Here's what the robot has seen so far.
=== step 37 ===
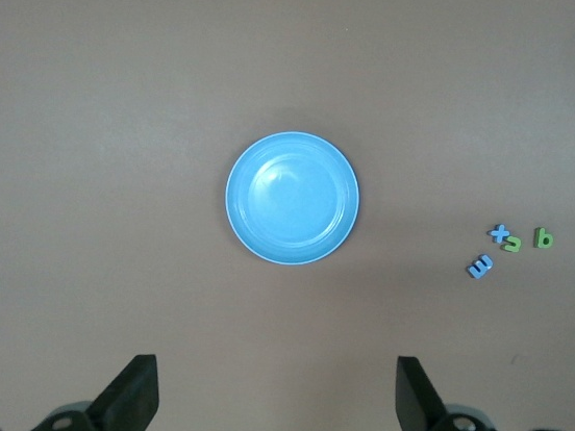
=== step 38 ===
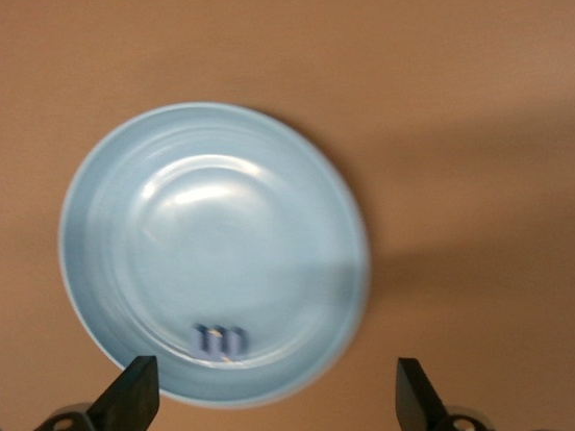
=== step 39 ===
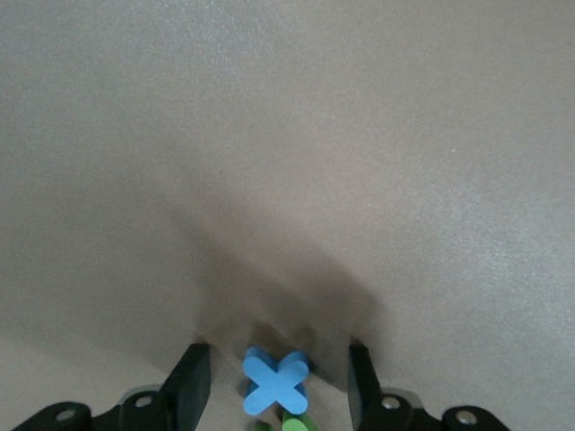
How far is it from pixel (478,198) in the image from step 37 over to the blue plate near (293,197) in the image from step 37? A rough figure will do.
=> 30 centimetres.
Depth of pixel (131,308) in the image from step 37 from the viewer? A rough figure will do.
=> 65 centimetres.
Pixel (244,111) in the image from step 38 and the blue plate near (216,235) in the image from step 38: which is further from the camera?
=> The blue plate near (216,235) in the image from step 38.
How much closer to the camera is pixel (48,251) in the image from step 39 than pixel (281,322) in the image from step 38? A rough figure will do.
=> 13 centimetres.
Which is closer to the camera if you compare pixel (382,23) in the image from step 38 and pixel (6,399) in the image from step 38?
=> Pixel (382,23) in the image from step 38.
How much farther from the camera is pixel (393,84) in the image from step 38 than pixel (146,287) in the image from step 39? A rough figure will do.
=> 10 centimetres.
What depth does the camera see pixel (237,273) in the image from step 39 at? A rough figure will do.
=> 15 centimetres.
